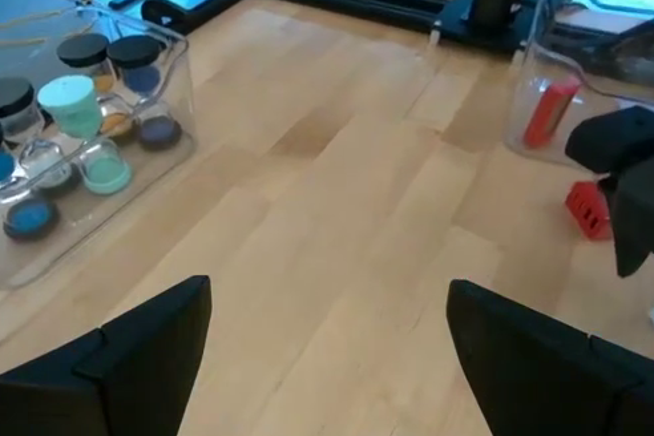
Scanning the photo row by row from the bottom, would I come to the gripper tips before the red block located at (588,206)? Yes.
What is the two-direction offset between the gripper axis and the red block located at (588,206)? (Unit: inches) Move the gripper 9.3 inches to the right and 2.1 inches down.
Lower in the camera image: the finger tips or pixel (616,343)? Pixel (616,343) is lower in the camera image.
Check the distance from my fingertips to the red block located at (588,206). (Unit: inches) 13.3 inches in a straight line.
